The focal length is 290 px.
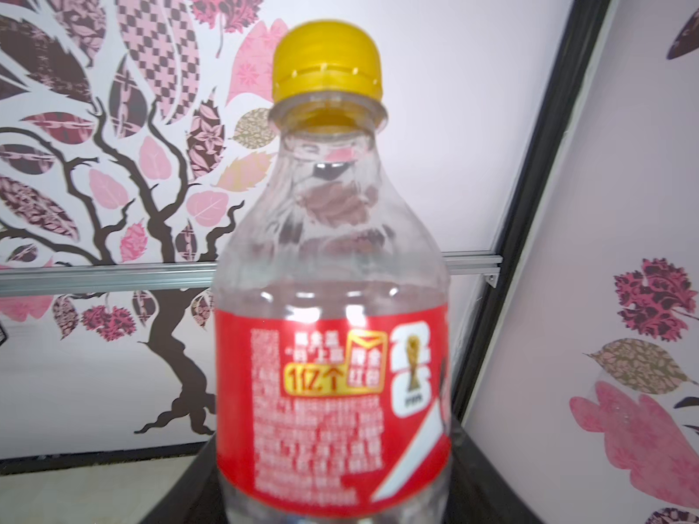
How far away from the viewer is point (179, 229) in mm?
458

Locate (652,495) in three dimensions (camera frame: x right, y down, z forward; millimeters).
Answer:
(345, 250, 363)

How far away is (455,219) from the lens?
20.79 inches

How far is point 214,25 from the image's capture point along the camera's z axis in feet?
1.11

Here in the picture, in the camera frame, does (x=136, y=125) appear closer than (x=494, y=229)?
Yes

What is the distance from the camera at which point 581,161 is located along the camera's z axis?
1.387ft

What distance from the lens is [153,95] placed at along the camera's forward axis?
363mm

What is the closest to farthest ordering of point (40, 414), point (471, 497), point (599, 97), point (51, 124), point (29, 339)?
point (471, 497) → point (51, 124) → point (599, 97) → point (29, 339) → point (40, 414)

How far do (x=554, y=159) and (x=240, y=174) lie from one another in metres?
0.48

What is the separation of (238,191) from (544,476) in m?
0.66

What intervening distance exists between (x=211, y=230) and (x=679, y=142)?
59.4 cm

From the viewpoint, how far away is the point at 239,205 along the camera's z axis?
45.4 centimetres

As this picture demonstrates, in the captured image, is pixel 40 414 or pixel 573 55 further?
pixel 40 414

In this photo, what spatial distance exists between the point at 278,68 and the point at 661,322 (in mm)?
466

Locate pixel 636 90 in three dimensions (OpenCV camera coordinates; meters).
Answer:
(0.338, -0.190, 0.352)

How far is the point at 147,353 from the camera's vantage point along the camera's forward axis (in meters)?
0.57

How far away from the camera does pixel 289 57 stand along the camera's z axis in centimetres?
6.9

